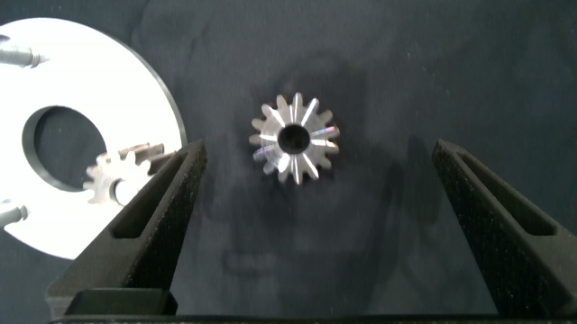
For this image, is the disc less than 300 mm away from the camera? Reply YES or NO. YES
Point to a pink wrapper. not in the image
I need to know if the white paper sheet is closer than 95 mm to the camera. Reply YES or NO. white paper sheet not found
